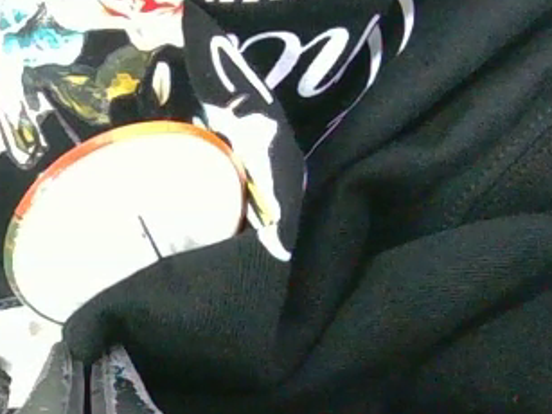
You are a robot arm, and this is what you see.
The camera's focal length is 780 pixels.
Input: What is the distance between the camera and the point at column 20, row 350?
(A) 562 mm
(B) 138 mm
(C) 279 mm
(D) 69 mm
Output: B
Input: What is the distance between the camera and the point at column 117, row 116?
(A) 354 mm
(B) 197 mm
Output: B
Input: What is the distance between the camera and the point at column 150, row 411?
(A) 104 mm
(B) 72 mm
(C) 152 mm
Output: A
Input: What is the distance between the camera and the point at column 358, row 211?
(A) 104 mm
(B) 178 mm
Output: B
